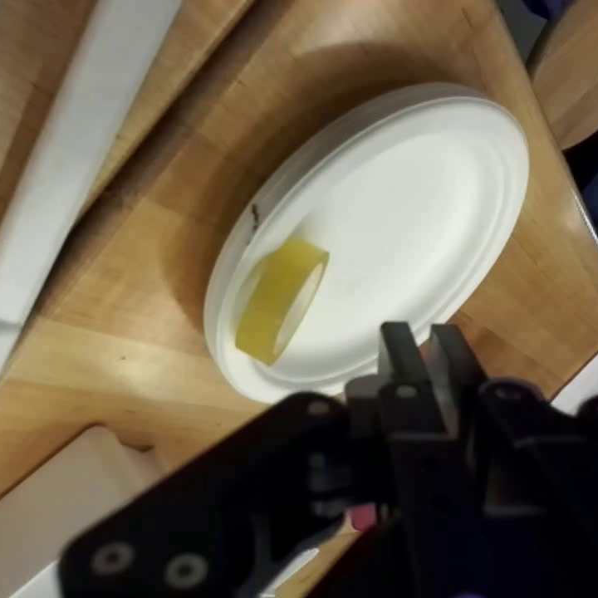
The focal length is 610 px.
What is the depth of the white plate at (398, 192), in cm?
22.4
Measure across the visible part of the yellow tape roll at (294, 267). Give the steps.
Physical size ≈ 4.7 cm
Edge pixels: (252, 357), (303, 242)
Size in pixels = sqrt((303 - 252)^2 + (357 - 242)^2) = 126 px
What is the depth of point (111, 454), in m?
0.239
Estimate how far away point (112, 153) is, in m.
0.170
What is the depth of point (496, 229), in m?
0.280
